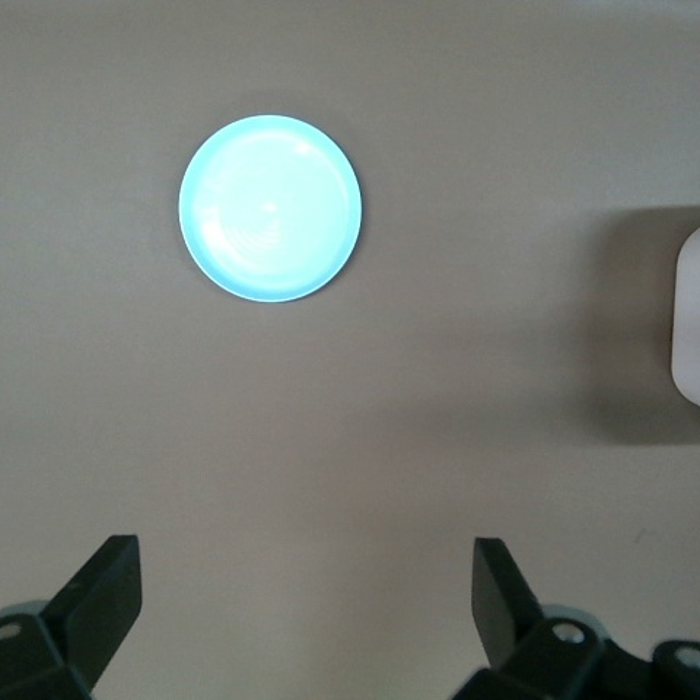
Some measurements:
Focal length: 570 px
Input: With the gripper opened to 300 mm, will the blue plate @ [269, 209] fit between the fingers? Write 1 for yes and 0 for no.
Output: 1
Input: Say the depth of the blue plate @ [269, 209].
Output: 582 mm
